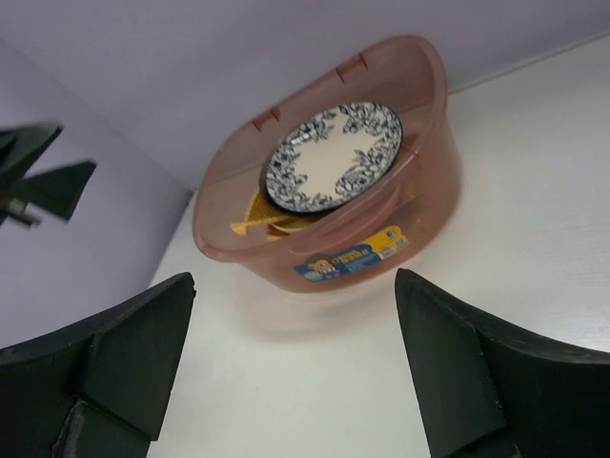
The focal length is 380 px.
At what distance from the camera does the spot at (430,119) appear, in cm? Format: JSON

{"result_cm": 39.3}

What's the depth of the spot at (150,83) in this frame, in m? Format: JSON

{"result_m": 0.806}

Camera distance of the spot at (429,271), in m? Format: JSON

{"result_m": 0.471}

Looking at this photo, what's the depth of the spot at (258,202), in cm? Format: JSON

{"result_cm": 56.8}

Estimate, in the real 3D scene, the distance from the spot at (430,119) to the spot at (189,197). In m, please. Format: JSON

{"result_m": 0.850}

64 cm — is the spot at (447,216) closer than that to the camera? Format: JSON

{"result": true}

